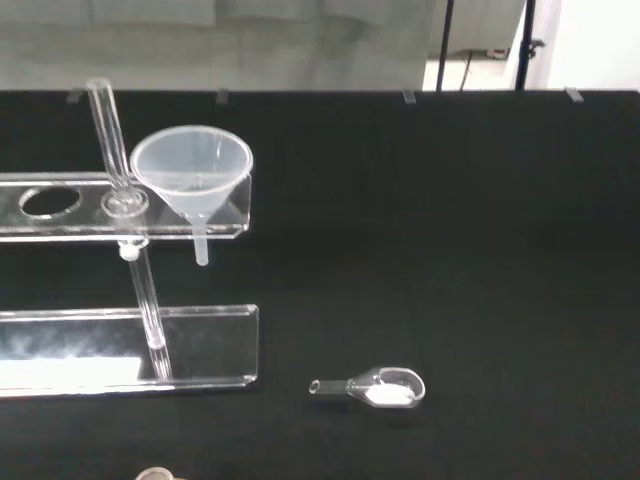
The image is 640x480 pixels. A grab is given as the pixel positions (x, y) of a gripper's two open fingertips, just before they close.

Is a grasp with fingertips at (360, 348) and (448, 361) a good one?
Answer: No

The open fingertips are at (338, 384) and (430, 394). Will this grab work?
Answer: Yes

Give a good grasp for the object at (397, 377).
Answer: [[337, 383], [431, 393]]

